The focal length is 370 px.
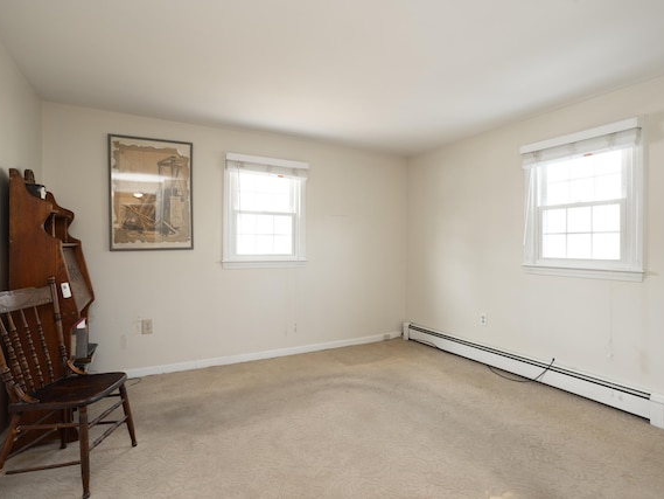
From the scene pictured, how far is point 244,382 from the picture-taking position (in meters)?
3.27

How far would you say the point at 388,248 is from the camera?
15.6ft

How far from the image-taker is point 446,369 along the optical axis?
3.57 m

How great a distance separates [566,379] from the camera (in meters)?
2.97

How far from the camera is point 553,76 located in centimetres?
254

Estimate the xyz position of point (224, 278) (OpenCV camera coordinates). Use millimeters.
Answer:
(-1095, 298, 3788)

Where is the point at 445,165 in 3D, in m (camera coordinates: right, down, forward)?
(1.33, -0.99, 4.27)

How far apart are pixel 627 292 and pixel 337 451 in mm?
2386

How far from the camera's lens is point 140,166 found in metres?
3.42

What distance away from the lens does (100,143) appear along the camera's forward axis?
3.30 meters

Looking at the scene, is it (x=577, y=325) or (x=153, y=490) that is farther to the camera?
(x=577, y=325)

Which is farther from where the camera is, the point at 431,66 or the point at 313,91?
the point at 313,91

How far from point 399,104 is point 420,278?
2.30 meters

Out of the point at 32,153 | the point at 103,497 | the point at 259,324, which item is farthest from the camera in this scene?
the point at 259,324

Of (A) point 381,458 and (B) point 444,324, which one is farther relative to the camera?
(B) point 444,324

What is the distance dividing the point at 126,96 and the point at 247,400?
8.54 feet

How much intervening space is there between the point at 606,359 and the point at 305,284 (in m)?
2.86

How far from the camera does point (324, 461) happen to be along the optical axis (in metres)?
2.07

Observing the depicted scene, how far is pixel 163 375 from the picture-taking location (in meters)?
3.46

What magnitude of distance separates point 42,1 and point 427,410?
10.9 feet

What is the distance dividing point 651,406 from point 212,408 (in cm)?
309

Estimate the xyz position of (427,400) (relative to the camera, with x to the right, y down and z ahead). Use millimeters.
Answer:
(756, 1186, 2869)

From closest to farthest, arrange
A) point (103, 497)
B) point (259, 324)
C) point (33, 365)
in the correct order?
point (103, 497)
point (33, 365)
point (259, 324)
